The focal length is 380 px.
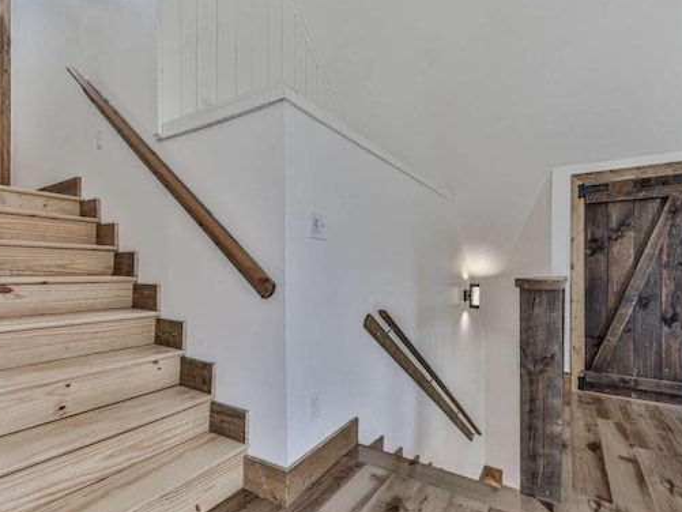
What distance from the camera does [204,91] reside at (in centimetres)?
228

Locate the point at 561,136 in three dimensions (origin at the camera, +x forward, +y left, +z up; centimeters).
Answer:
(278, -155, 83)

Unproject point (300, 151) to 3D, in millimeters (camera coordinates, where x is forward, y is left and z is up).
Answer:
(1536, 167, 415)

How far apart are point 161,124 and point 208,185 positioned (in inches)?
20.5

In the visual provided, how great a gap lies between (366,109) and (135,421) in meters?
2.51

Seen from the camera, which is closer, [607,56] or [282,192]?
[282,192]

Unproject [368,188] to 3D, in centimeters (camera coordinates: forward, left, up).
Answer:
(207, -14, 36)

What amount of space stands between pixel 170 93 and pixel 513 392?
3.78 m

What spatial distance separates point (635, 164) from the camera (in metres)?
2.88

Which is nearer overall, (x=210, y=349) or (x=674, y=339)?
(x=210, y=349)

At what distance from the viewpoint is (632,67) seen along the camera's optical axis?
231cm

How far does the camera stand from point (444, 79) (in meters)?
2.60

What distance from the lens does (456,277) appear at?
357 cm

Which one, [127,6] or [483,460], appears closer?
[127,6]

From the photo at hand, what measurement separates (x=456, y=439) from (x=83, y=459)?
3178 mm

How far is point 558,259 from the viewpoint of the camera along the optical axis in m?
3.10

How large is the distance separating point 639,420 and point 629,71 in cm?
211

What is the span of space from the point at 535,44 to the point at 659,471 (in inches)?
90.5

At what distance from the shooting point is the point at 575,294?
306cm

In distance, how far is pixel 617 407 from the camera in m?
2.66

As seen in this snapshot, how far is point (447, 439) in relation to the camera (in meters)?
3.28

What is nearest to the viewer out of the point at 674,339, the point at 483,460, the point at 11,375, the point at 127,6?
the point at 11,375

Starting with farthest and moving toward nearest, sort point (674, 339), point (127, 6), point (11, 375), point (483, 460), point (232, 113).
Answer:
point (483, 460) → point (674, 339) → point (127, 6) → point (232, 113) → point (11, 375)
